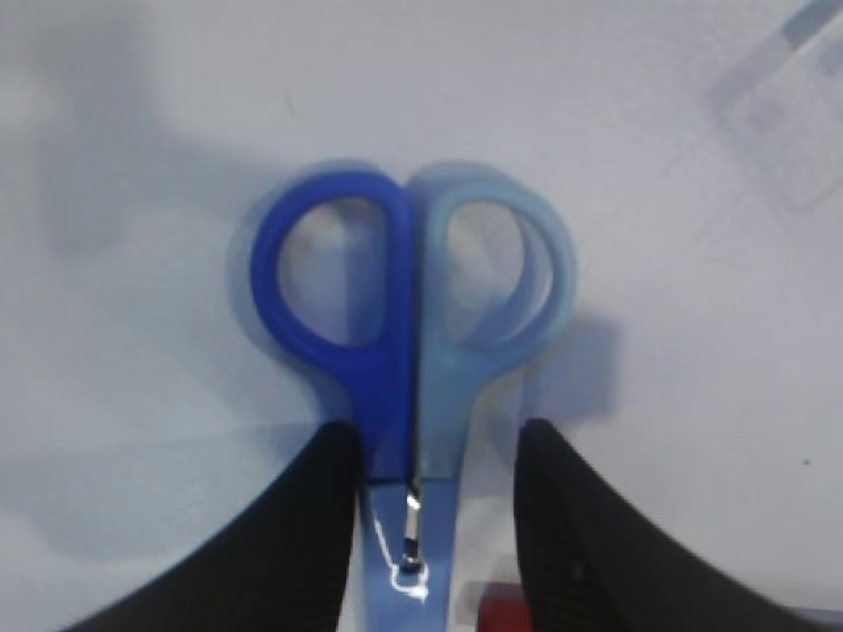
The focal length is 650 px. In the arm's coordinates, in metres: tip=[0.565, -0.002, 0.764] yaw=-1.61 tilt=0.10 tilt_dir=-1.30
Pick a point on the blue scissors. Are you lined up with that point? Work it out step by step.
Blue scissors: pixel (414, 382)
Going straight down, the gripper lands at: (434, 464)
Gap right in the picture ≈ -0.004 m
Gap up in the picture ≈ 0.019 m
Picture right, in the arm's axes = (cos(yaw), sin(yaw)) = (cos(-1.61), sin(-1.61)) = (-0.039, -0.999)
Picture up, in the arm's axes = (-sin(yaw), cos(yaw)) = (0.999, -0.039)
Move = gap right × picture right + gap up × picture up = -0.004 × (-0.039, -0.999) + 0.019 × (0.999, -0.039) = (0.019, 0.003) m
Goal = tip + move = (0.565, -0.002) + (0.019, 0.003) = (0.584, 0.001) m
Length of the move = √(0.019² + 0.003²) = 0.019 m
Lined up (within 0.02 m)? 0.019 < 0.02, so yes
